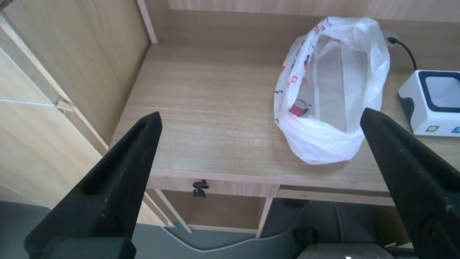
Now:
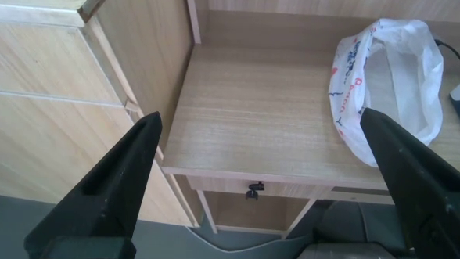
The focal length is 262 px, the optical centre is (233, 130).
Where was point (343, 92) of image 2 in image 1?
[283, 90]
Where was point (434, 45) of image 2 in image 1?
[383, 43]
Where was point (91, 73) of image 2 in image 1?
[11, 72]
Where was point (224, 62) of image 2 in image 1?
[178, 62]
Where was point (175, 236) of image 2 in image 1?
[150, 236]
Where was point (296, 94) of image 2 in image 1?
[246, 92]
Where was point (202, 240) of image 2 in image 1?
[177, 240]
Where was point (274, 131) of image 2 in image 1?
[218, 129]
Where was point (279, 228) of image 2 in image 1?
[252, 227]
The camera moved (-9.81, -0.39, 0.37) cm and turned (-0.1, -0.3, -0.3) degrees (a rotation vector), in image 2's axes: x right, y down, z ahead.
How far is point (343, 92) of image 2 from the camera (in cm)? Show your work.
In image 1: (283, 90)
Lens distortion: small
Corrected for the turn = (283, 90) rotated by (0.1, 0.3, 0.3) degrees = (285, 90)
Parallax in x = 285 - 343 = -58 px
Pixels from centre = 285 - 233 = 52 px
Depth = (focal length · move right - pixels from centre · move ahead) / parallax = (262 · (-9.81) - 52 · 0.37) / (-58) = (-2570.22 - 19.24) / (-58) = -2589.46 / (-58) = 44.6 cm
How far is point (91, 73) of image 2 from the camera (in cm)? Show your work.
In image 1: (11, 72)
Lens distortion: small
Corrected for the turn = (11, 72) rotated by (0.1, 0.3, 0.3) degrees = (14, 71)
Parallax in x = 14 - 91 = -77 px
Pixels from centre = 14 - 233 = -219 px
Depth = (focal length · move right - pixels from centre · move ahead) / parallax = (262 · (-9.81) - (-219) · 0.37) / (-77) = (-2570.22 - (-81.03)) / (-77) = -2489.19 / (-77) = 32.3 cm
